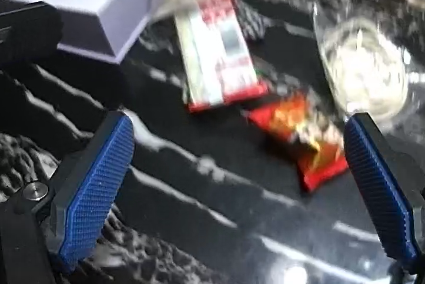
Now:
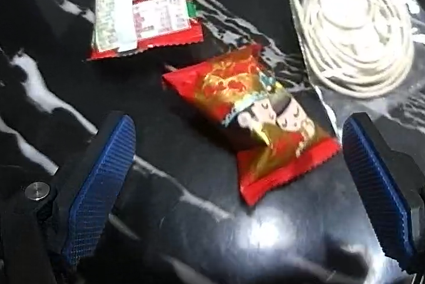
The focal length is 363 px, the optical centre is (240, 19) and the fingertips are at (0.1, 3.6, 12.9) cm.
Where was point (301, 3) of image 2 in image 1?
[329, 61]
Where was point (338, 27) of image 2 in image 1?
[355, 75]
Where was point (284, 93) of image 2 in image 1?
[325, 120]
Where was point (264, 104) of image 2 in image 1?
[314, 126]
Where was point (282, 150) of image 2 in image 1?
[327, 155]
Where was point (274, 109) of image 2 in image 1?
[320, 130]
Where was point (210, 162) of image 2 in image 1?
[279, 171]
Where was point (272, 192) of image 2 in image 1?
[323, 184]
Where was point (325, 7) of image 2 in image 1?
[345, 62]
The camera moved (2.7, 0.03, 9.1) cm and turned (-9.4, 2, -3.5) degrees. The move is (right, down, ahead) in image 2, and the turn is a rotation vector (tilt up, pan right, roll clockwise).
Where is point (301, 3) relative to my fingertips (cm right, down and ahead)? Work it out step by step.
In image 1: (329, 61)
Lens distortion: too large to triangulate
Depth ≈ 19.0 cm
Right of the camera = (x - centre x) * depth / focal length = (301 - 240) * 19.0 / 363 = 3.2 cm
Down from the camera = (y - centre y) * depth / focal length = (3 - 19) * 19.0 / 363 = -0.8 cm
Offset = (right, down, depth) - fingertips = (3.2, -0.8, 19.0) - (0.1, 3.6, 12.9) = (3.1, -4.4, 6.1) cm
Would closing now pinch that exact spot? no
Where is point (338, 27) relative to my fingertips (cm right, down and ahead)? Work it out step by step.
In image 1: (355, 75)
Lens distortion: small
Corrected for the turn = (355, 75) rotated by (9.4, -2, 3.5) degrees = (338, 21)
Shift in y = 21 - 27 = -6 px, too small to triangulate
Depth ≈ 18.4 cm
Right of the camera = (x - centre x) * depth / focal length = (338 - 240) * 18.4 / 363 = 5.0 cm
Down from the camera = (y - centre y) * depth / focal length = (27 - 19) * 18.4 / 363 = 0.4 cm
Offset = (right, down, depth) - fingertips = (5.0, 0.4, 18.4) - (0.1, 3.6, 12.9) = (4.9, -3.2, 5.5) cm
Would closing now pinch that exact spot? no
